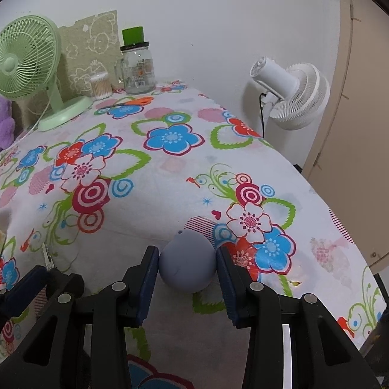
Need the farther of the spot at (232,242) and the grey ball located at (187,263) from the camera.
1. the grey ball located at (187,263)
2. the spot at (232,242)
2. the spot at (232,242)
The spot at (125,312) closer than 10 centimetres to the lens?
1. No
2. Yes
2. Yes
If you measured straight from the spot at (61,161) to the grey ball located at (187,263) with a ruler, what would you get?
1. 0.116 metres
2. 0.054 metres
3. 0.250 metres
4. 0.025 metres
3. 0.250 metres
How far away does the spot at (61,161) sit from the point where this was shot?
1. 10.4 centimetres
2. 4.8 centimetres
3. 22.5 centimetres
3. 22.5 centimetres
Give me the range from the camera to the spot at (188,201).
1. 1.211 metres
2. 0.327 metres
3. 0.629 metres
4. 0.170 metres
4. 0.170 metres
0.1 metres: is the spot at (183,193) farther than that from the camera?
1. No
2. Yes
2. Yes
